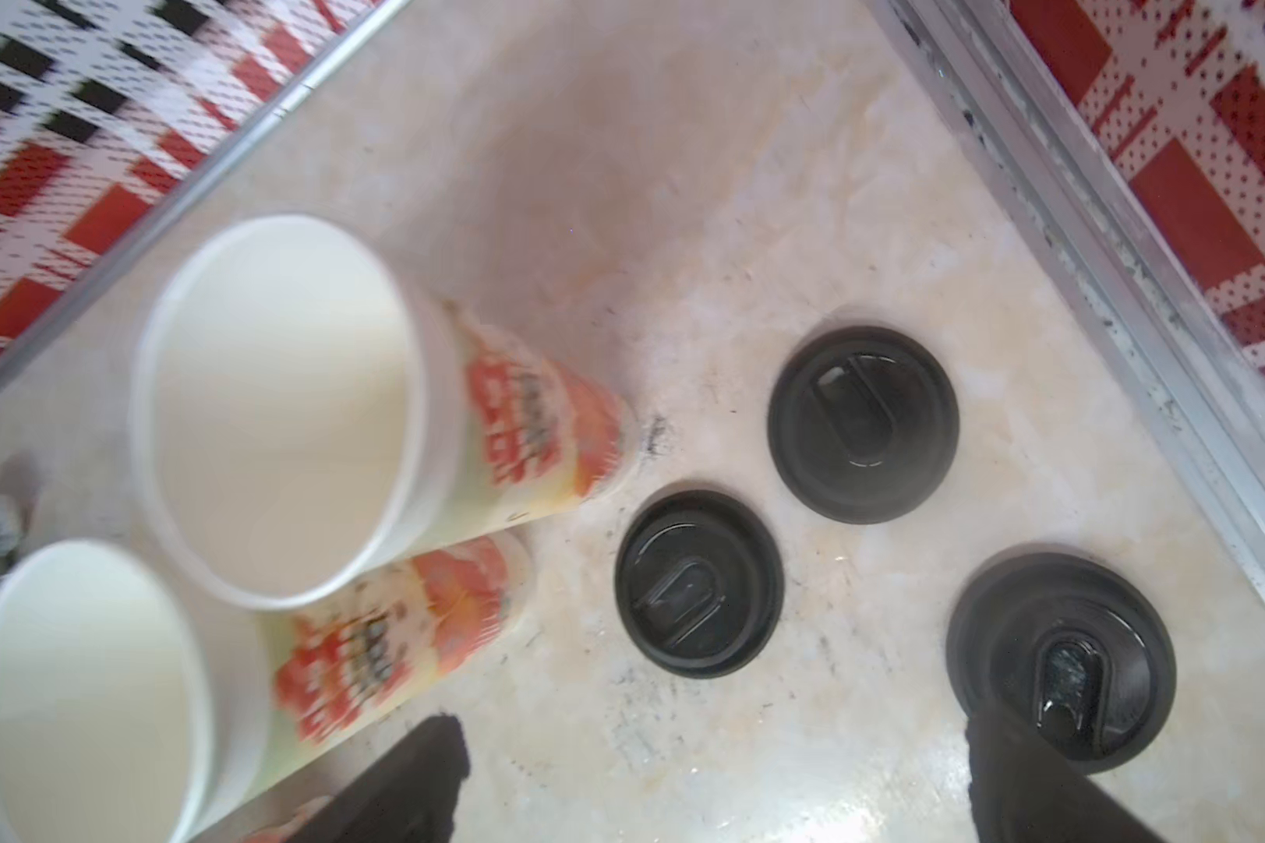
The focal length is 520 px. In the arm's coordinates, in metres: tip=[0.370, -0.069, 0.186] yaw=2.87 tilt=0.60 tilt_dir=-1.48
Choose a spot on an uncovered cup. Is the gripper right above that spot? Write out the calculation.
Uncovered cup: at (145, 709)
Where the gripper would land: (792, 600)
Gap right in the image ~ -0.168 m
Gap up in the image ~ -0.012 m
Image right, in the arm's axes = (cos(yaw), sin(yaw)) = (cos(2.87), sin(2.87)) = (-0.963, 0.268)
Image up, in the arm's axes = (-sin(yaw), cos(yaw)) = (-0.268, -0.963)
Move = gap right * image right + gap up * image up = -0.168 * (-0.963, 0.268) + (-0.012) * (-0.268, -0.963) = (0.165, -0.033) m
Target = tip + move = (0.370, -0.069) + (0.165, -0.033) = (0.535, -0.102) m
Length of the move = sqrt(0.165**2 + (-0.033)**2) = 0.168 m
Lined up (within 0.02 m)? 0.168 >= 0.02, so no
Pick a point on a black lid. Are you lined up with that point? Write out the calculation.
Black lid: at (1059, 644)
Where the gripper would land: (792, 600)
Gap right in the image ~ 0.114 m
Gap up in the image ~ -0.010 m
Image right, in the arm's axes = (cos(yaw), sin(yaw)) = (cos(2.87), sin(2.87)) = (-0.963, 0.268)
Image up, in the arm's axes = (-sin(yaw), cos(yaw)) = (-0.268, -0.963)
Move = gap right * image right + gap up * image up = 0.114 * (-0.963, 0.268) + (-0.010) * (-0.268, -0.963) = (-0.107, 0.040) m
Target = tip + move = (0.370, -0.069) + (-0.107, 0.040) = (0.263, -0.029) m
Length of the move = sqrt((-0.107)**2 + 0.040**2) = 0.114 m
Lined up (within 0.02 m)? 0.114 >= 0.02, so no
